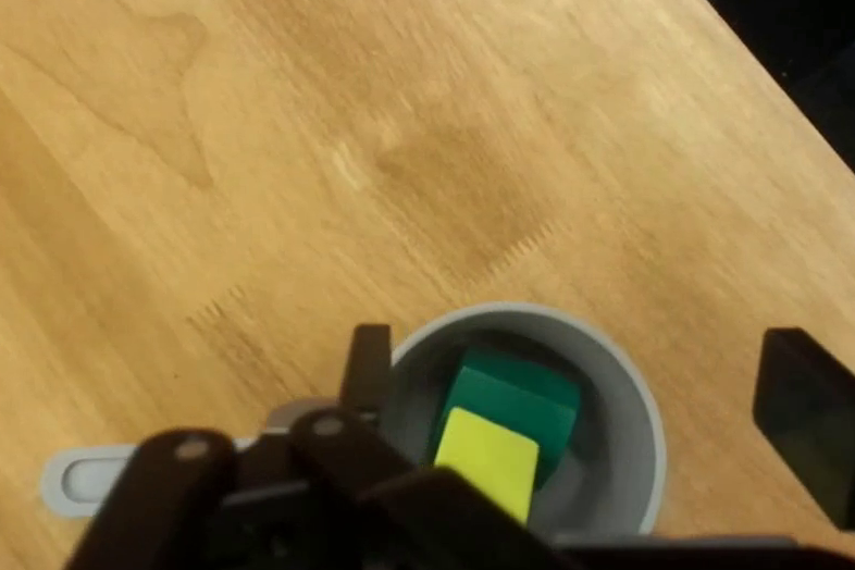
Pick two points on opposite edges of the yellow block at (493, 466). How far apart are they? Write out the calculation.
Actual span ≈ 2.8 cm
Opposite edges: (439, 442), (533, 484)
Apparent span = √((533 − 439)² + (484 − 442)²) = 103 px
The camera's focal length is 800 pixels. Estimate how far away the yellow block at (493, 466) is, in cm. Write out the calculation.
Distance from the camera = focal length × actual span ÷ apparent span = 800 × 2.8 ÷ 103 = 21.7 cm
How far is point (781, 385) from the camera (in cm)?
15.4
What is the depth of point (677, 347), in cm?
28.2
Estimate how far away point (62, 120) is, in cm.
28.3
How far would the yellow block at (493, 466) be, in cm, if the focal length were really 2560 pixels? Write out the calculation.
Distance from the camera = focal length × actual span ÷ apparent span = 2560 × 2.8 ÷ 103 = 69.6 cm
